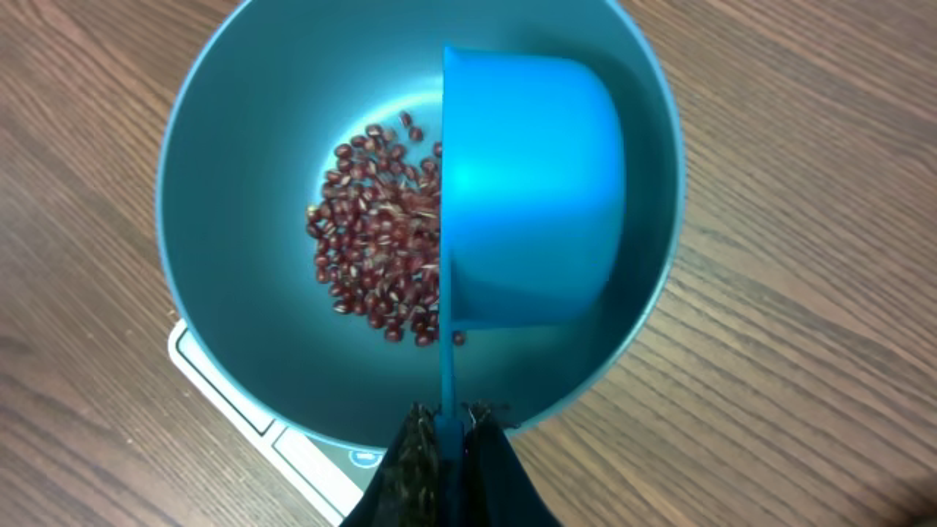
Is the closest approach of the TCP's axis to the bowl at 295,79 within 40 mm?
No.
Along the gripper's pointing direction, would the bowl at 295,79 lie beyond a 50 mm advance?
Yes.
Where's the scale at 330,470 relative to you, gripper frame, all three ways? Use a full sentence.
Along the gripper's own axes, the scale is offset from the fingertips by 65 mm left, 115 mm down and 93 mm forward.
